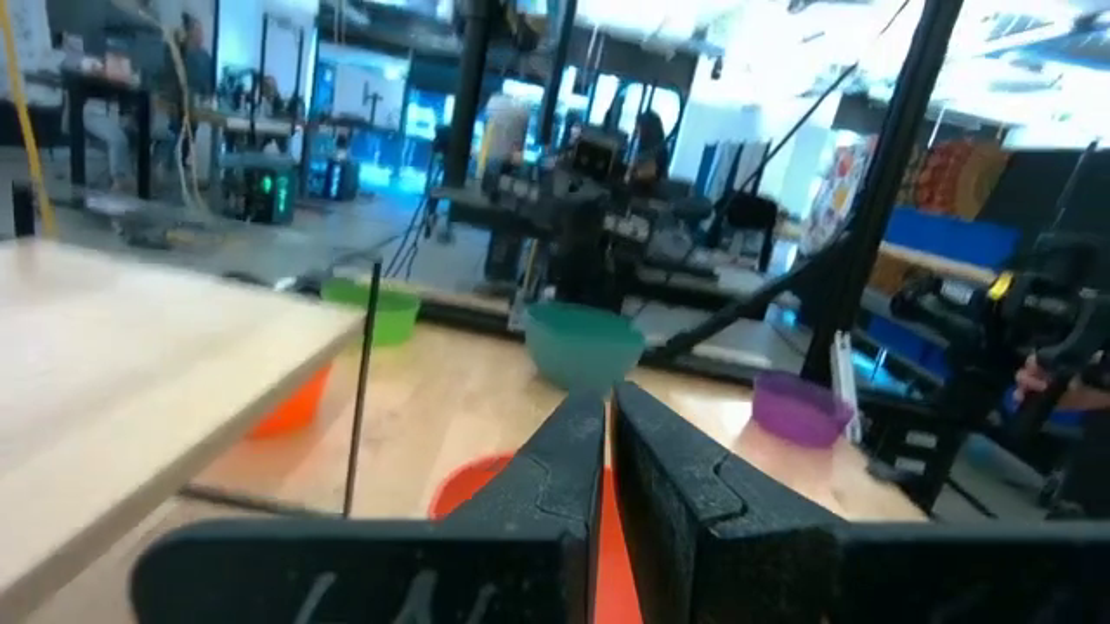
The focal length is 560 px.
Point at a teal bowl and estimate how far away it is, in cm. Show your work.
Location: (587, 345)
Edge pixels: (526, 338), (636, 360)
Size in pixels = √((636 - 526)² + (360 - 338)²) = 112 px
Real size ≈ 12.9 cm
Depth = focal length · real size / size in pixels = 560 · 12.9 / 112 = 64.5 cm
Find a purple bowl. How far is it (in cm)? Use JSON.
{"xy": [800, 409], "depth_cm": 64.0}
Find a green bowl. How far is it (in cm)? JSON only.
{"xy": [391, 326], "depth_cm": 66.8}
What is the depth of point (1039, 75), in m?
3.644
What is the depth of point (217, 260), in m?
3.300
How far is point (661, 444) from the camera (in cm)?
7.8
